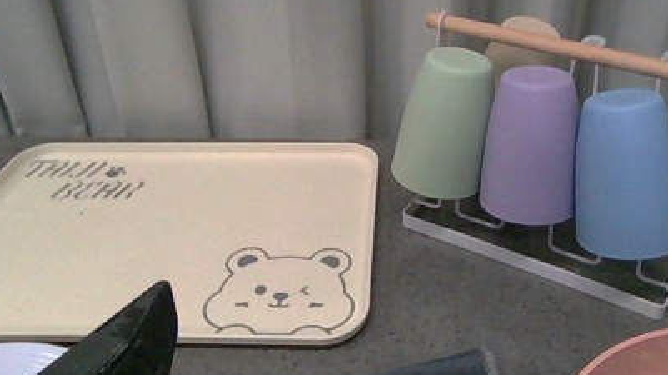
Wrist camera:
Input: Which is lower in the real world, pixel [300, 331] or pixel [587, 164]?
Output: Pixel [300, 331]
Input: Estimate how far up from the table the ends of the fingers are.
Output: Approx. 11.6 inches
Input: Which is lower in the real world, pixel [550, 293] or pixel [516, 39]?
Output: Pixel [550, 293]
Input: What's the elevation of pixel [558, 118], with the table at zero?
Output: Approx. 5.6 inches
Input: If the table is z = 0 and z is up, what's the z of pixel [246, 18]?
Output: Approx. 5.6 inches
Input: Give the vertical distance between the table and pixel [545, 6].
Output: Approx. 6.0 inches
